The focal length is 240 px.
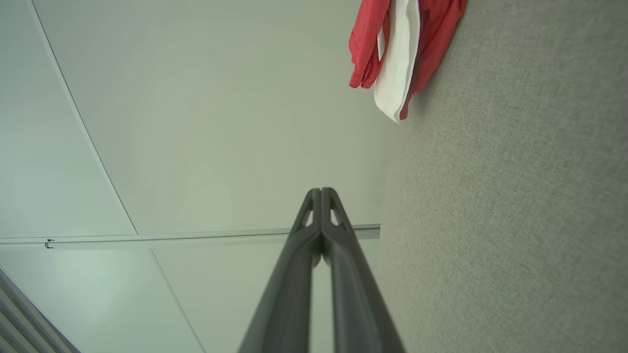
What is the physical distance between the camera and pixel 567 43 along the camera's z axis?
4.46 inches

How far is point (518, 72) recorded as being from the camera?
5.58 inches

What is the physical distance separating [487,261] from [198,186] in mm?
817

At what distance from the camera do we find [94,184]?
2.611 feet

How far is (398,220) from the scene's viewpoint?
0.345 meters

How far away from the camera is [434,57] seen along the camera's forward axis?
21.8 centimetres

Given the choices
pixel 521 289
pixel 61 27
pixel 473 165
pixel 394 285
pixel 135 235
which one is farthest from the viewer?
pixel 135 235

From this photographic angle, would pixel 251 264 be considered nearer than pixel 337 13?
No

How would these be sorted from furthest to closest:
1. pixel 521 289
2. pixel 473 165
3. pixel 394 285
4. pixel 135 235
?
pixel 135 235, pixel 394 285, pixel 473 165, pixel 521 289

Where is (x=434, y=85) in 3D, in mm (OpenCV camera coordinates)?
(116, -86, 231)

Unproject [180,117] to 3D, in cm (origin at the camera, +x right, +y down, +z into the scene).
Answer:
(-39.3, -16.8, 70.7)

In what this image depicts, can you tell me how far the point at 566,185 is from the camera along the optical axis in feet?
0.393

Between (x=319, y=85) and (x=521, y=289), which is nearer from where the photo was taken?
(x=521, y=289)

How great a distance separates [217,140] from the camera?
74.2 centimetres

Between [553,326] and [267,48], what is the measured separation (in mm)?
707

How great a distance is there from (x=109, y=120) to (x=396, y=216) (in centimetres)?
83.6

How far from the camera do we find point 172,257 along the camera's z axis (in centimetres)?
93.4

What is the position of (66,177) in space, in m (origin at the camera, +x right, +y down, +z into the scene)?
(-0.831, 0.008, 0.781)

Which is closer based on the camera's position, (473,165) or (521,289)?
(521,289)

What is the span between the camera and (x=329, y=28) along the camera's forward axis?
24.37 inches

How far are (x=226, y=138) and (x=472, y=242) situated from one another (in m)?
0.695

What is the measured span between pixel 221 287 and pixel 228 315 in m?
0.187

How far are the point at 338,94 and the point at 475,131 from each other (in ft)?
1.817
